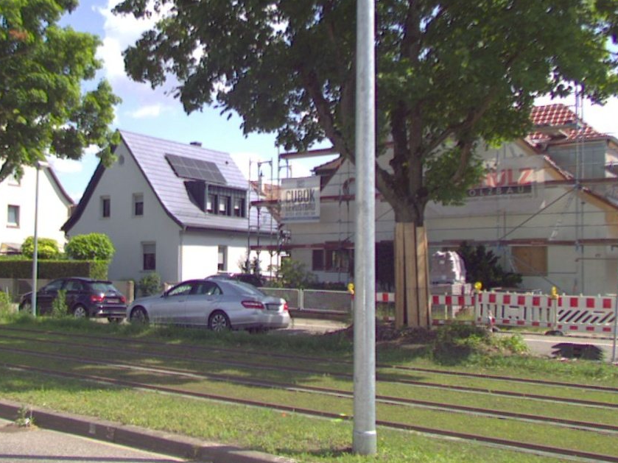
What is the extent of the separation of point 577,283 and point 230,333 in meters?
15.6

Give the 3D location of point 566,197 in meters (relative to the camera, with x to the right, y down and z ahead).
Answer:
(8.87, -1.15, 27.89)

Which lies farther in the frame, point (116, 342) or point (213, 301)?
point (213, 301)

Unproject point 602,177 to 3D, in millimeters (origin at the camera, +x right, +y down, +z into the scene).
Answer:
(10235, -1835, 28503)

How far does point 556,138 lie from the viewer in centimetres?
2994

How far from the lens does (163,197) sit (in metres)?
38.1

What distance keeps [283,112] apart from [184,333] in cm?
538

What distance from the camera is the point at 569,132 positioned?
97.2 feet

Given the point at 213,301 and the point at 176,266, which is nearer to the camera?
the point at 213,301

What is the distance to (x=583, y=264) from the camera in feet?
90.0

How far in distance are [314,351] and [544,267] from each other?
15964mm

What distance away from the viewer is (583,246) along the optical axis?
88.4 feet

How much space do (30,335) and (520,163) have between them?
1822cm

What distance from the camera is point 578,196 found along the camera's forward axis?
27687 millimetres

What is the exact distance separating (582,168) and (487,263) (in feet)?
14.5

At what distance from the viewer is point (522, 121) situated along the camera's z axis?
61.2ft

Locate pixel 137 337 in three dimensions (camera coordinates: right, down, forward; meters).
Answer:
(-4.08, 2.46, 17.06)

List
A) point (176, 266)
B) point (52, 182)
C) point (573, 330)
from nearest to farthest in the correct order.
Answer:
point (573, 330)
point (176, 266)
point (52, 182)

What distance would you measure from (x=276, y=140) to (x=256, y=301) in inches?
202

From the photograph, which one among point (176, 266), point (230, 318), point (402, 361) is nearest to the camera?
point (402, 361)

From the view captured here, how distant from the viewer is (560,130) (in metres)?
27.8

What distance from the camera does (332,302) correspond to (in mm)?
29602
